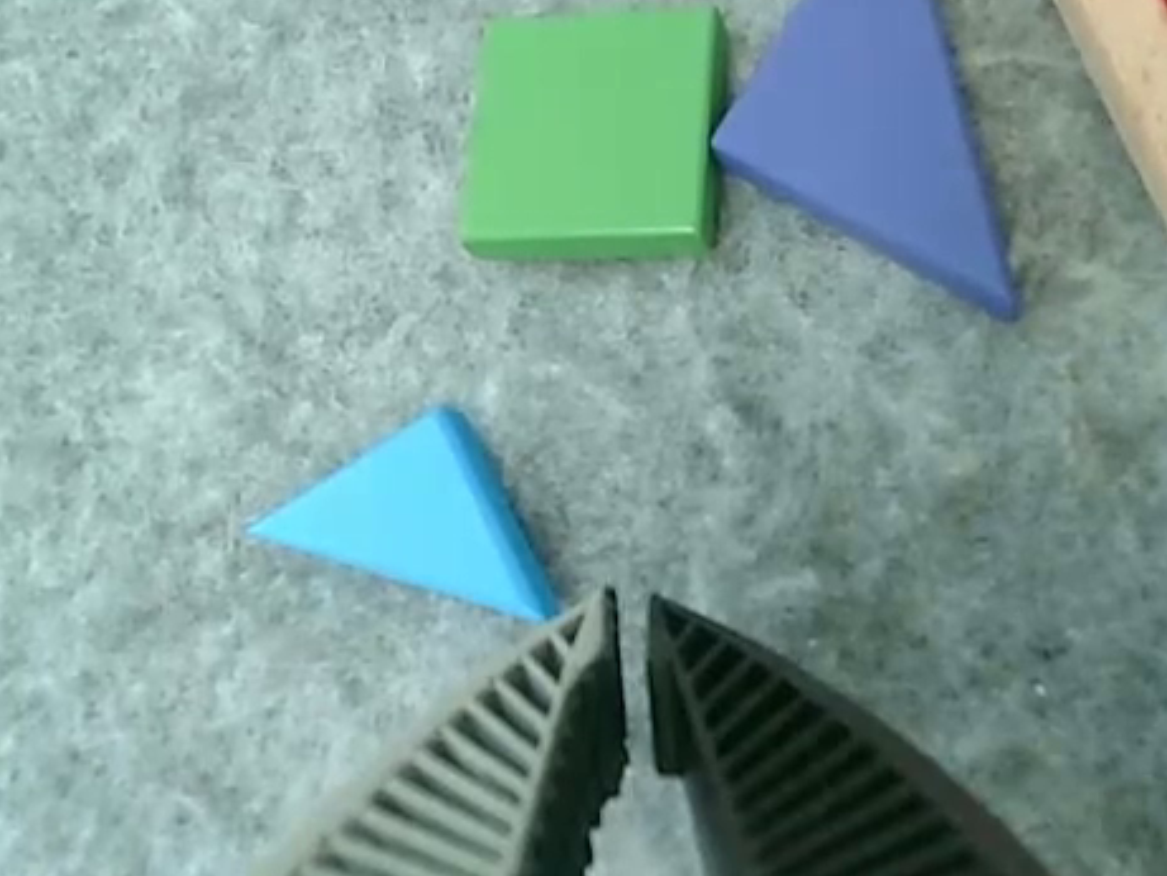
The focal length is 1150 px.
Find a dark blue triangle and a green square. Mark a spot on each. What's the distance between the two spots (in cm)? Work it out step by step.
Dark blue triangle: at (877, 100), depth ≈ 16.4 cm
Green square: at (591, 130), depth ≈ 17.2 cm
Offset in the image plane ≈ 4.2 cm
Depth offset = 17.2 − 16.4 = 0.8 cm
Straight-line distance = √(offset in the image plane² + depth offset²) = √(4.2² + 0.8²) = 4.3 cm
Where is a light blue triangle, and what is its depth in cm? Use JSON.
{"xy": [411, 515], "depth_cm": 16.6}
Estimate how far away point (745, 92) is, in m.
0.17
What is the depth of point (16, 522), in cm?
18.5
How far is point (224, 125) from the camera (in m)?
0.20
